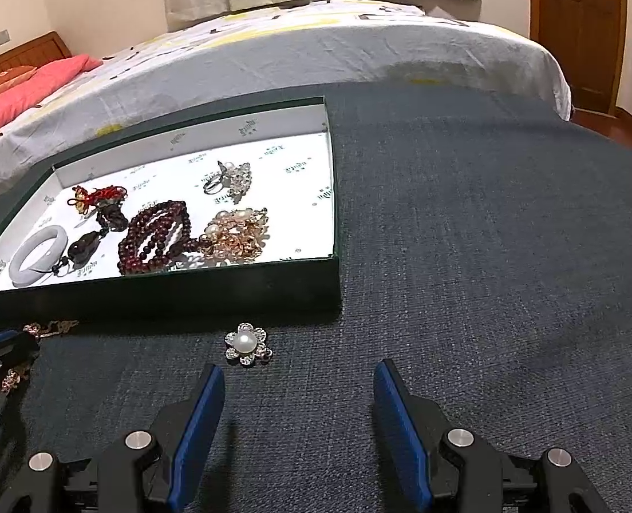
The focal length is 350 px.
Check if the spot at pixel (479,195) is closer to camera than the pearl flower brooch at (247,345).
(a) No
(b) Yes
(a) No
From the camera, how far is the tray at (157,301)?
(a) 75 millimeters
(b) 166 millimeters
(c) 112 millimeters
(b) 166 millimeters
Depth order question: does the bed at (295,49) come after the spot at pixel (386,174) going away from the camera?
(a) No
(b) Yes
(b) Yes
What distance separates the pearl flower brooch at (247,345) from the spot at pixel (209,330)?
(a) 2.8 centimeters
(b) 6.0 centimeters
(a) 2.8 centimeters
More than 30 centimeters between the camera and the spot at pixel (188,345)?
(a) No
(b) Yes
(a) No
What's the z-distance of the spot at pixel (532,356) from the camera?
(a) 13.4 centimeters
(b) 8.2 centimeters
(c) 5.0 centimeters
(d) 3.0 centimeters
(a) 13.4 centimeters
